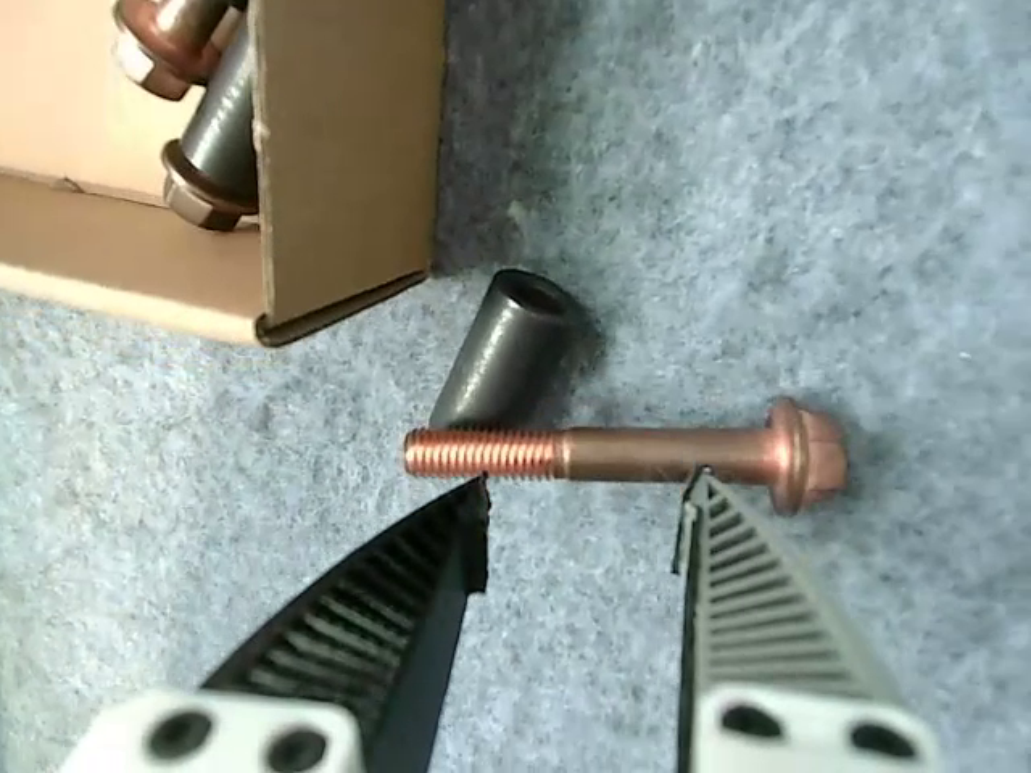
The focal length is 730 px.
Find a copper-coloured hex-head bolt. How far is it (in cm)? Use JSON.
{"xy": [793, 458], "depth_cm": 11.9}
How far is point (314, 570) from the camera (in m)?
0.19
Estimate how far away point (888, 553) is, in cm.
13.1
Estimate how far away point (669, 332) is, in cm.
13.2
